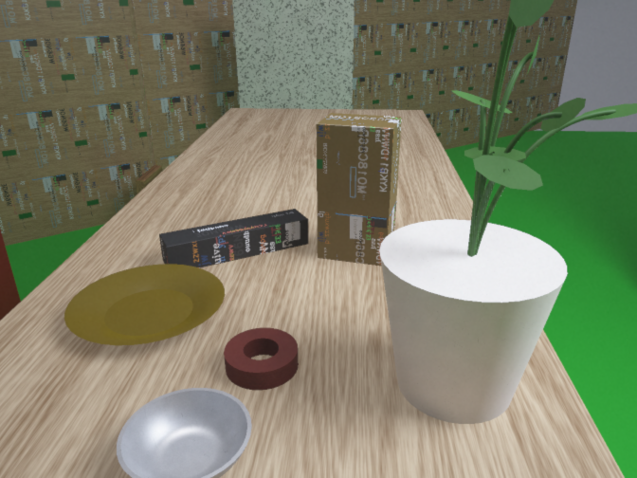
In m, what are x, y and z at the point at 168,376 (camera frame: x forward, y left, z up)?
(0.475, 0.134, -0.122)

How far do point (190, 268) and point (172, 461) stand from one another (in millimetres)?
273

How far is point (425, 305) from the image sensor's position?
36.9 centimetres

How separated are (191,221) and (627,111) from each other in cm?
58.8

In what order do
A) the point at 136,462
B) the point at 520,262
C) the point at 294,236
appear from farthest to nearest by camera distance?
the point at 294,236
the point at 520,262
the point at 136,462

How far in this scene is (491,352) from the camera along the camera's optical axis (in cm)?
37.4

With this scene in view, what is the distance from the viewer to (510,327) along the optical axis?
1.187 feet

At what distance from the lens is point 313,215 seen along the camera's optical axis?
0.81 meters

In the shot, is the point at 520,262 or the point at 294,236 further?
the point at 294,236

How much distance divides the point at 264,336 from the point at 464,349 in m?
0.20

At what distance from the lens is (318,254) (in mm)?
680

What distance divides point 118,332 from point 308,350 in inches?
7.54

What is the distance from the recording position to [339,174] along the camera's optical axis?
0.63m

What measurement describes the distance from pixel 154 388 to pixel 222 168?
2.077 feet

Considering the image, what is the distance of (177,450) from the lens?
0.39 metres

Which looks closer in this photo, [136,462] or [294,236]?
[136,462]

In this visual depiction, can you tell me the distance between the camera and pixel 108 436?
0.41m

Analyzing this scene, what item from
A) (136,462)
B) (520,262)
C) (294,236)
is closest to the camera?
(136,462)

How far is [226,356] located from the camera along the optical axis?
0.47 metres

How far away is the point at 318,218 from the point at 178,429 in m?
0.32

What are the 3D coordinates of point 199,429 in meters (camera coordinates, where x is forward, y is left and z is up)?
(0.410, 0.092, -0.147)

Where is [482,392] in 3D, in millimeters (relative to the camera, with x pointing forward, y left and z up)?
(398, -123, -115)
